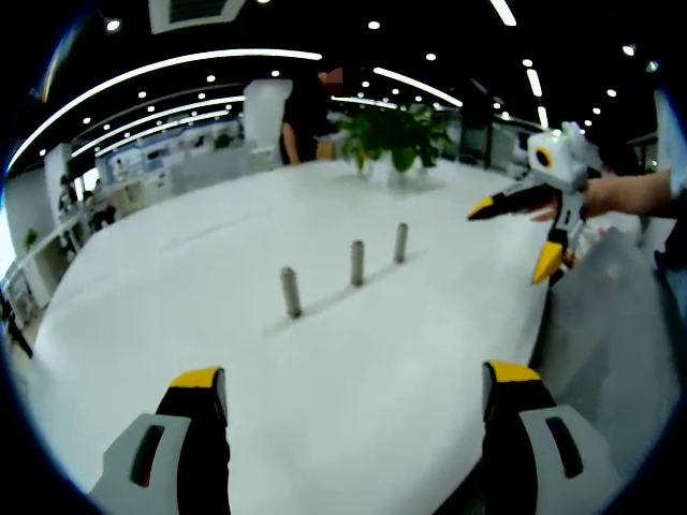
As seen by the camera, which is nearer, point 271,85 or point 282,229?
point 282,229

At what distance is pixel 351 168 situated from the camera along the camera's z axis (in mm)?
1022

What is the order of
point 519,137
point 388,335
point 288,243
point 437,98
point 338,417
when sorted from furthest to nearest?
point 437,98, point 519,137, point 288,243, point 388,335, point 338,417

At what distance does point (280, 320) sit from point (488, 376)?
0.203 m

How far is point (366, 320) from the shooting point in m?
0.233

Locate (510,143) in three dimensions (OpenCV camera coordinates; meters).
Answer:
(3.582, -2.672, 3.615)

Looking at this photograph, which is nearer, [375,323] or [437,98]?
[375,323]

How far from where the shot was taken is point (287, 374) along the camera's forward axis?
0.176 meters

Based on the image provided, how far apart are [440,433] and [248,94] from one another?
17.397ft

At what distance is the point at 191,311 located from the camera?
9.07 inches

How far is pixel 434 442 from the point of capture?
0.395 feet

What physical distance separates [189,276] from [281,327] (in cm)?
19.8

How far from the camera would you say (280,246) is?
0.367 m

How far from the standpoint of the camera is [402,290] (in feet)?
0.901

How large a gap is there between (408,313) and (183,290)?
0.306 m

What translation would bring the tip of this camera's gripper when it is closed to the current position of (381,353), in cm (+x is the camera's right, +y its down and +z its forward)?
(2.6, 2.5, 8.1)

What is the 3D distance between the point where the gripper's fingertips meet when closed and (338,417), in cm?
6.6

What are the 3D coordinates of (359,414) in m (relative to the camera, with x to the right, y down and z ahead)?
(0.007, 0.116, 0.146)

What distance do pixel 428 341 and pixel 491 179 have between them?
1288mm

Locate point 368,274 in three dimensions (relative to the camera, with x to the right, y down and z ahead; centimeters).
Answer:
(2.5, 1.5, 30.3)

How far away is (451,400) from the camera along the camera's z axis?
15.0 centimetres

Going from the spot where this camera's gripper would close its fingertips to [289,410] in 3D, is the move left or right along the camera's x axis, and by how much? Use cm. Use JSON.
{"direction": "left", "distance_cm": 5.1}

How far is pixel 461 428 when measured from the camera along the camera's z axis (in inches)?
4.98

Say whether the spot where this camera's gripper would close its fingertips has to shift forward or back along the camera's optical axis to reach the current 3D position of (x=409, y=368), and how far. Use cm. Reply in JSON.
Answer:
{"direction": "forward", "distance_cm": 6.6}

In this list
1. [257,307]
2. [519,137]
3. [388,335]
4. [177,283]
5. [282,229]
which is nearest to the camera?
[388,335]

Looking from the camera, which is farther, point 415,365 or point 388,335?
point 388,335

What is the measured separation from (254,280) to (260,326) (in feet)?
0.283
